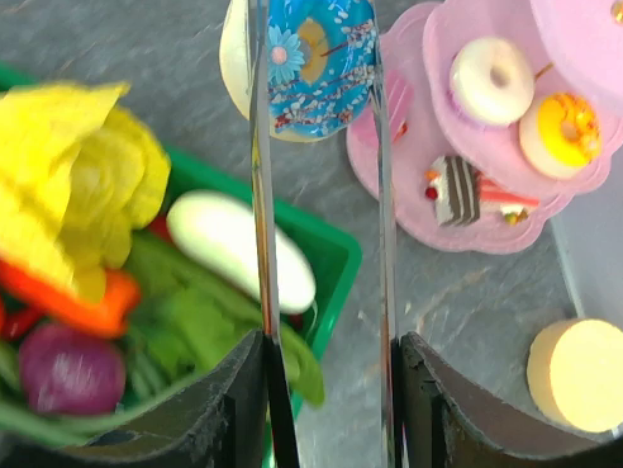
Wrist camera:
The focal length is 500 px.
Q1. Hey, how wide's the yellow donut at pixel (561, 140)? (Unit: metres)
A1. 0.066

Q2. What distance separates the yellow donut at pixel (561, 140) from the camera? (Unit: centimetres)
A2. 38.9

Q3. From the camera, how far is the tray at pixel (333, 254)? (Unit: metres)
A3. 0.420

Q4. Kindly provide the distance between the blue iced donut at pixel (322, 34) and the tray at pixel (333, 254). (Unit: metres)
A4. 0.261

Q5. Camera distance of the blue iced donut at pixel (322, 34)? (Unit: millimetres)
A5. 166

